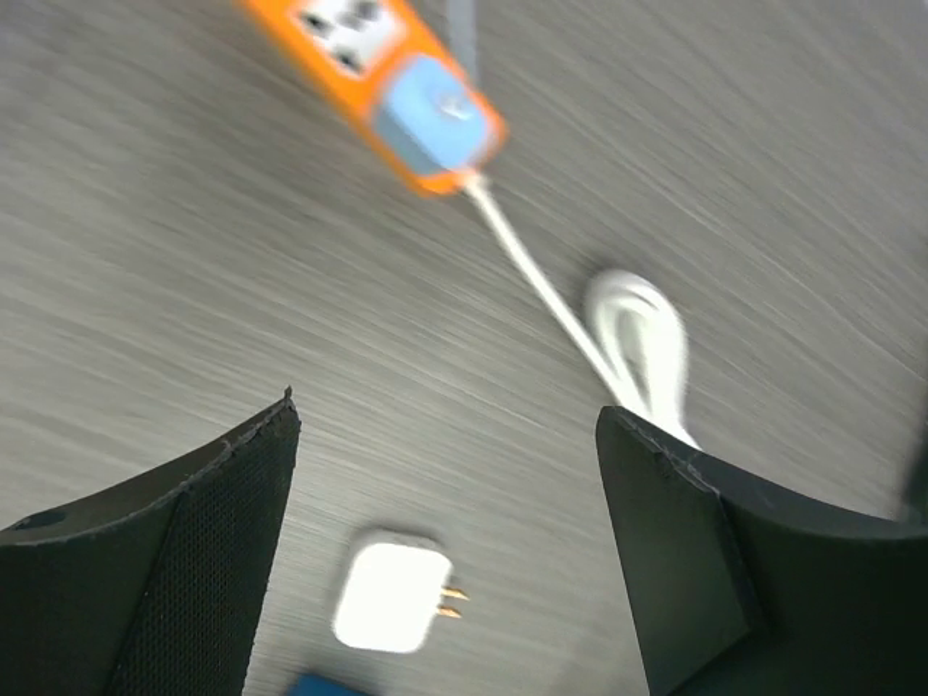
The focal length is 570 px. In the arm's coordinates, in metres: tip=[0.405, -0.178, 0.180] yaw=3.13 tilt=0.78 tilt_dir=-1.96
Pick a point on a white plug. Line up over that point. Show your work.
White plug: at (395, 590)
Spot straight below the gripper: (350, 339)
Gap right in the picture: about 0.019 m
Gap up in the picture: about -0.142 m
Picture right, in the arm's axes = (cos(yaw), sin(yaw)) = (cos(3.13), sin(3.13)) = (-1.000, 0.012)
Picture up, in the arm's axes = (-sin(yaw), cos(yaw)) = (-0.012, -1.000)
Move = gap right * picture right + gap up * picture up = 0.019 * (-1.000, 0.012) + (-0.142) * (-0.012, -1.000) = (-0.017, 0.142) m
Goal = tip + move = (0.405, -0.178) + (-0.017, 0.142) = (0.388, -0.036) m
Length of the move = sqrt((-0.017)^2 + 0.142^2) = 0.143 m
Lined up already (within 0.02 m)? 0.143 >= 0.02, so no
